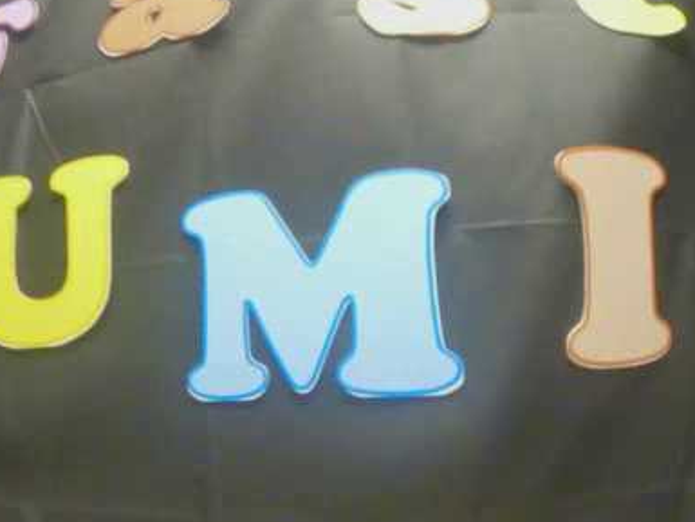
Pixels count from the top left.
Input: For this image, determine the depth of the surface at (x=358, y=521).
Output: 25.0 inches
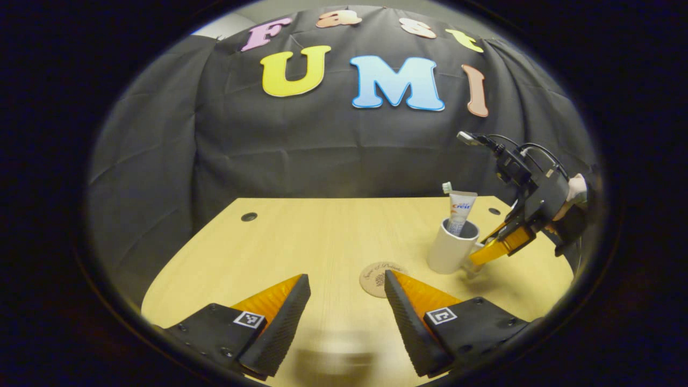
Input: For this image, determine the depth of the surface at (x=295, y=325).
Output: 3.4 inches
